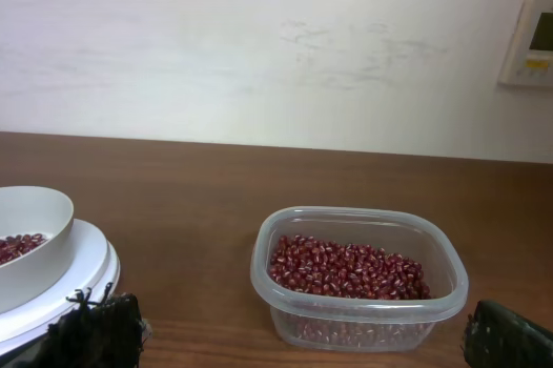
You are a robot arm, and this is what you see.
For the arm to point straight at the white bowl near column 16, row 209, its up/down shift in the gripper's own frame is 6.7 cm down.
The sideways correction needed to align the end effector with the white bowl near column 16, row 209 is 25.6 cm left.
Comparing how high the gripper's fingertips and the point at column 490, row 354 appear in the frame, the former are higher.
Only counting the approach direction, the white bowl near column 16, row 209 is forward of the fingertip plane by 18.6 cm.
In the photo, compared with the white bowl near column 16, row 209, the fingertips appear lower.
